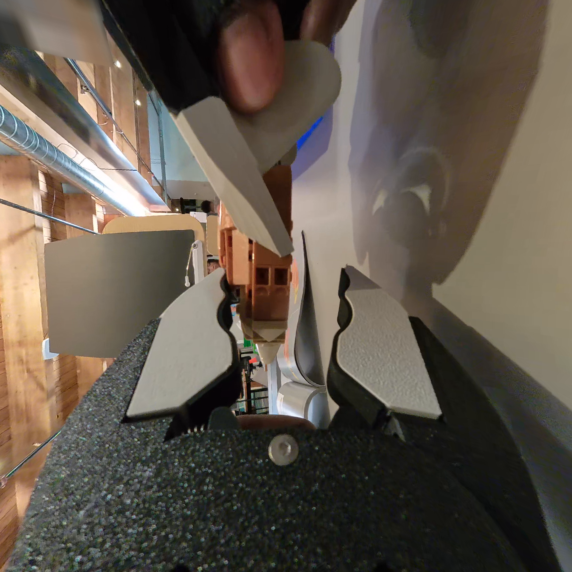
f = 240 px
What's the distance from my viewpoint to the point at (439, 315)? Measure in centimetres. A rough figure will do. Its depth is about 11 cm.
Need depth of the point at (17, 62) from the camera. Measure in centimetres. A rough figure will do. Close to 207 cm.
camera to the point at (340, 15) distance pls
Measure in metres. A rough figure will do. The depth is 0.09 m.
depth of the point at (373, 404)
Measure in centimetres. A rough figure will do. Roughly 6 cm.
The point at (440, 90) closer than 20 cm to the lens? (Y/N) Y.
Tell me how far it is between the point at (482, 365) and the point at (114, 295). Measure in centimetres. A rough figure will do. I get 67 cm.
